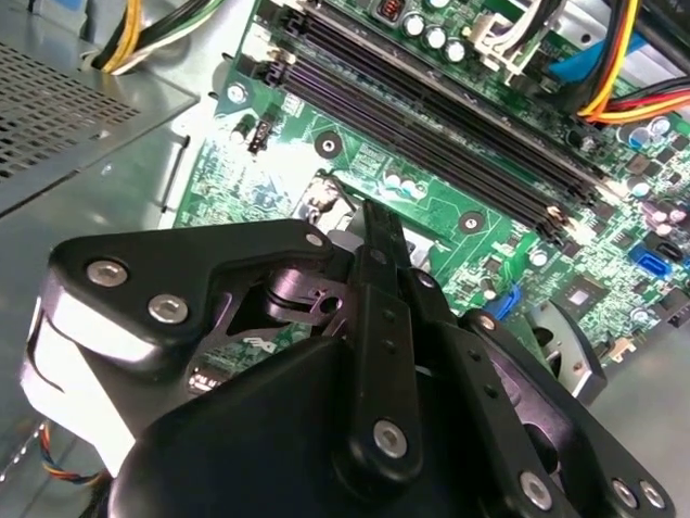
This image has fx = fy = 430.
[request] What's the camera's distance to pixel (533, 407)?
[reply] 10.4 cm
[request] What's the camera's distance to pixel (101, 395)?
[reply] 6.5 cm
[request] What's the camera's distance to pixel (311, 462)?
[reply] 6.3 cm
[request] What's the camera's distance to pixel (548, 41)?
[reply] 16.2 cm
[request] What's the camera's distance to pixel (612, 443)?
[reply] 9.3 cm
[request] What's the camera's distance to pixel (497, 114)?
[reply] 15.2 cm
